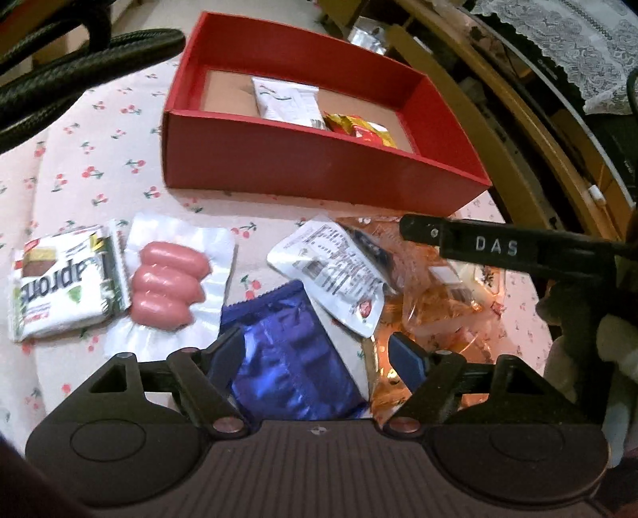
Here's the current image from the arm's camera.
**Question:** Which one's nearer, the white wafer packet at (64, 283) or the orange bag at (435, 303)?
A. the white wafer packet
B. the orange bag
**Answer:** A

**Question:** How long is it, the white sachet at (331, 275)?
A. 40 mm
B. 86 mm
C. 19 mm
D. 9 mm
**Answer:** B

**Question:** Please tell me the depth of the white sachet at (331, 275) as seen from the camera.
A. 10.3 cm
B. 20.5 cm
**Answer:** B

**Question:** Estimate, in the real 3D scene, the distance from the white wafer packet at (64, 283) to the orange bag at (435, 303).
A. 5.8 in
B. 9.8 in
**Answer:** B

